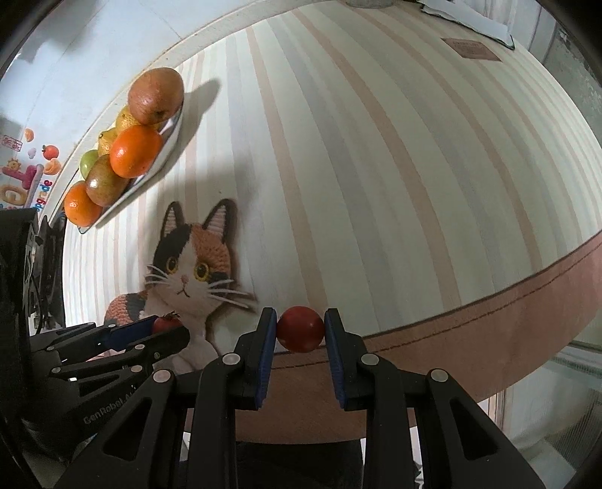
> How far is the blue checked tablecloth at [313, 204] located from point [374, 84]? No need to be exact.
There isn't a blue checked tablecloth in this view.
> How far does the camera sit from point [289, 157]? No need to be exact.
Around 17 centimetres
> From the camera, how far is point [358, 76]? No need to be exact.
Around 17 centimetres
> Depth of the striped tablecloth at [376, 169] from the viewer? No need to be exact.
Around 15 centimetres
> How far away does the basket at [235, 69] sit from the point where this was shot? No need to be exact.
I can't see the basket here.
